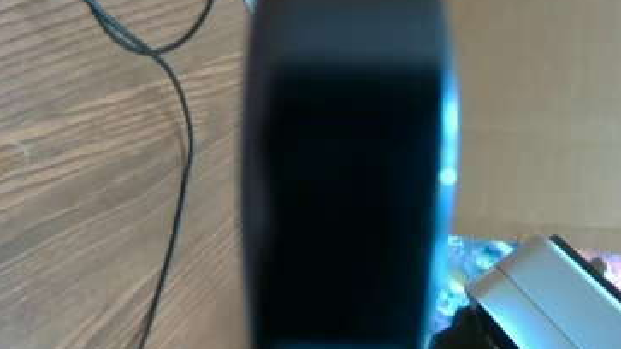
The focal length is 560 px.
Which is the more faraway one, the spot at 159,115 or the spot at 568,281?
spot at 159,115
Which of the spot at 168,233 or the spot at 392,24 is the shorter distance from the camera?
spot at 392,24
What's the straight distance from the spot at 392,24 over to the spot at 100,100? I need it in cm. Leave out the unit.
43.1
Distance of the spot at 106,230 from the lens? I need it in cm. Leave out the unit.
45.1
What's the 3D distance the spot at 159,115 to the spot at 70,117? I need it in cm. Leave out the unit.
9.7
Report the depth value at the spot at 70,117. I need it in cm. Leave out the unit.
41.2
Could you estimate how far the spot at 100,100 is from the camera? I need it in cm. Leave out the unit.
43.6
